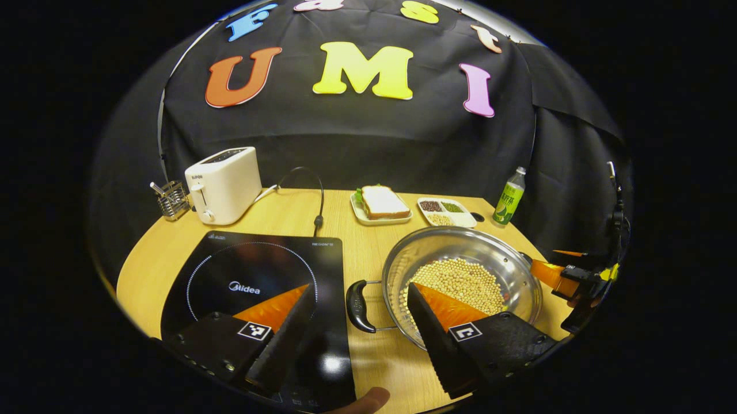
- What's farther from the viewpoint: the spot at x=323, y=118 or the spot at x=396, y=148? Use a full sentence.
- Given the spot at x=323, y=118 and the spot at x=396, y=148, the farther one from the lens is the spot at x=396, y=148.
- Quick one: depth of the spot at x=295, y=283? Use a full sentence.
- The spot at x=295, y=283 sits 19.5 centimeters from the camera.
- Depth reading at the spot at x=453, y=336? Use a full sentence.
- Measured from the camera, the spot at x=453, y=336 is 6.2 centimeters away.
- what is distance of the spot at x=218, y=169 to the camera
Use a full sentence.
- The scene depth at the spot at x=218, y=169 is 26.9 centimeters.
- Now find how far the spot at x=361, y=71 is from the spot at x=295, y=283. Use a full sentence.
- The spot at x=295, y=283 and the spot at x=361, y=71 are 68.1 centimeters apart.
